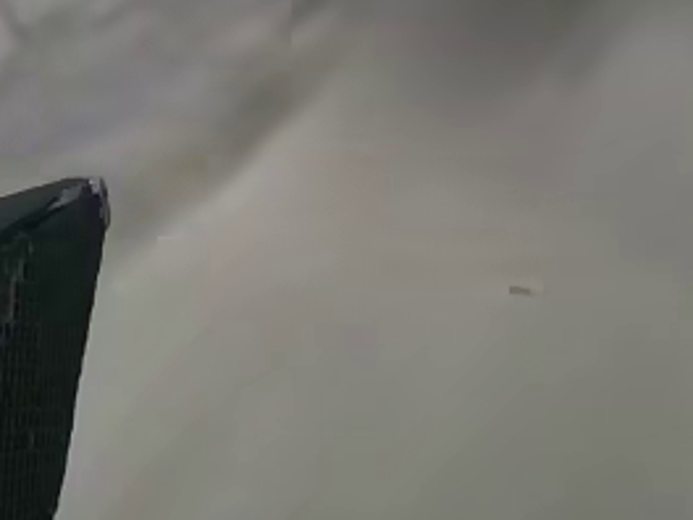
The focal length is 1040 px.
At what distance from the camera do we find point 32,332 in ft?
0.274

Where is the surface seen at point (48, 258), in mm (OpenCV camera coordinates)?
(-25, 0, 88)

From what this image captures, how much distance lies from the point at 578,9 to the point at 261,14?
0.302 feet

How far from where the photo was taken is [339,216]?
0.252 m

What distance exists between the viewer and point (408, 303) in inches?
9.25

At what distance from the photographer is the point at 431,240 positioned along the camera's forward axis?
247mm

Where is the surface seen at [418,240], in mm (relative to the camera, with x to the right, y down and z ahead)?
(17, -5, 247)

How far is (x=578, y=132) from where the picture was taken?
267mm

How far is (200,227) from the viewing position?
249 mm

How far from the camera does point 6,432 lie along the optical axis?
3.07 inches

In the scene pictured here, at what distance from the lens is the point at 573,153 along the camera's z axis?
263 mm

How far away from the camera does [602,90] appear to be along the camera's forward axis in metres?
0.276

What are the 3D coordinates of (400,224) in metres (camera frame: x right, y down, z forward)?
(0.013, -0.009, 0.250)
